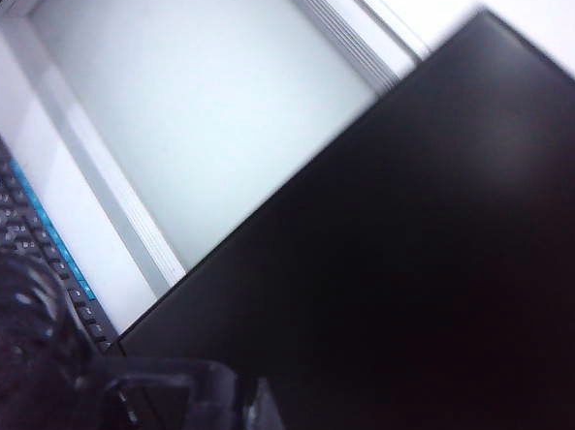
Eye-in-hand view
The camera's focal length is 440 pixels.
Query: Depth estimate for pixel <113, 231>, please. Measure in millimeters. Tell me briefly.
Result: Approximately 432 mm.
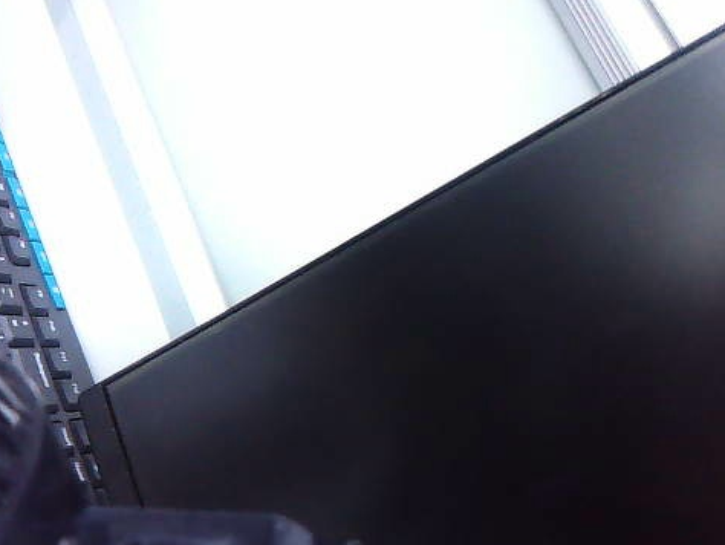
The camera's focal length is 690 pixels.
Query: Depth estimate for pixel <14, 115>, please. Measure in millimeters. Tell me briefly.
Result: Approximately 454 mm.
